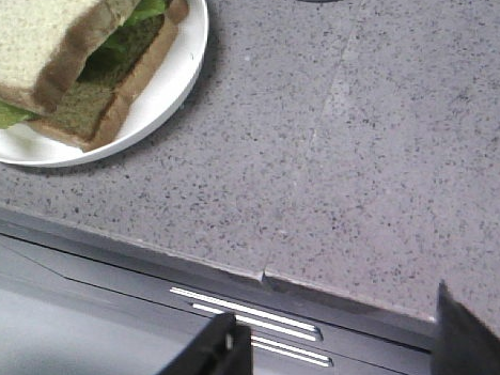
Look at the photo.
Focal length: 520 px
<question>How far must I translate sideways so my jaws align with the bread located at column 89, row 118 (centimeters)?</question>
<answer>Left: 14.7 cm.</answer>
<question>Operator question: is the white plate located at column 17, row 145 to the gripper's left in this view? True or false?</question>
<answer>True.</answer>
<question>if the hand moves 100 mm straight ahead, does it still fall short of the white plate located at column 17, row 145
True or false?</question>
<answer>True.</answer>
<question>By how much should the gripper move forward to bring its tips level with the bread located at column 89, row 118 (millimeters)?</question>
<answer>214 mm.</answer>
